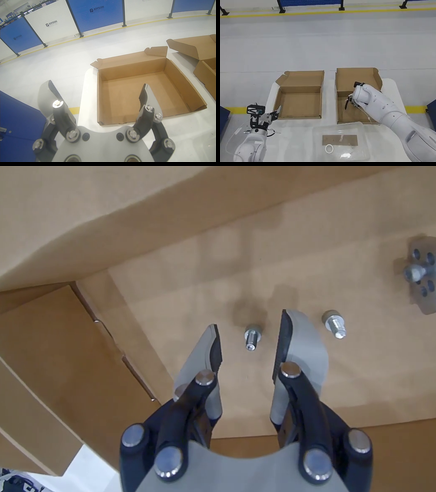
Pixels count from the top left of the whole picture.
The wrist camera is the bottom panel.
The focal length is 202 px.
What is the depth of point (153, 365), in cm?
17.5
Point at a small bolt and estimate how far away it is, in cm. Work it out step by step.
Location: (253, 337)
Edge pixels: (250, 350), (254, 324)
Size in the image = sqrt((254 - 250)^2 + (350 - 324)^2) = 26 px
Real size ≈ 1.9 cm
Distance = focal length * real size / size in the image = 202 * 1.9 / 26 = 14.8 cm
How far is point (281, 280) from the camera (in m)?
0.13
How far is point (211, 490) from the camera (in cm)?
5.3
